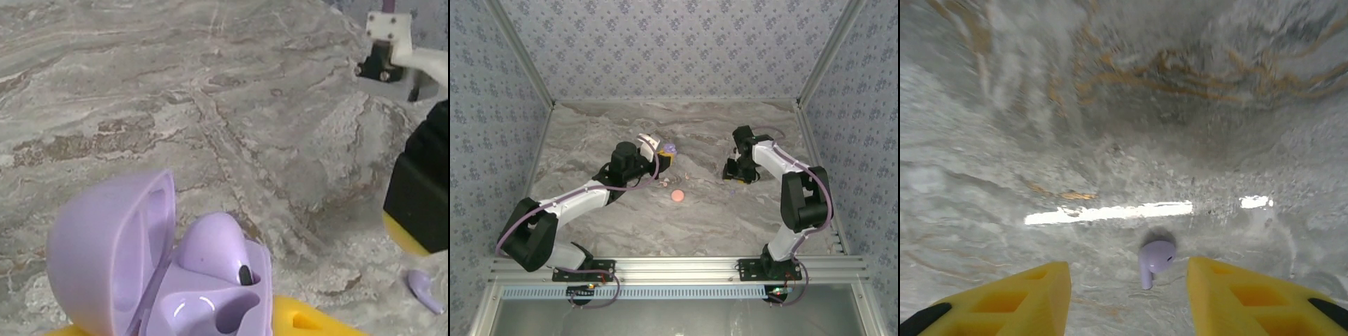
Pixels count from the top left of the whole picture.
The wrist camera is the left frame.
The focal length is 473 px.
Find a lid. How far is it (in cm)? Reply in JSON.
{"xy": [105, 256], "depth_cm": 6.7}
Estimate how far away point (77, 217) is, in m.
0.073
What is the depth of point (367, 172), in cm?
41.9
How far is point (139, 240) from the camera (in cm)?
8.0
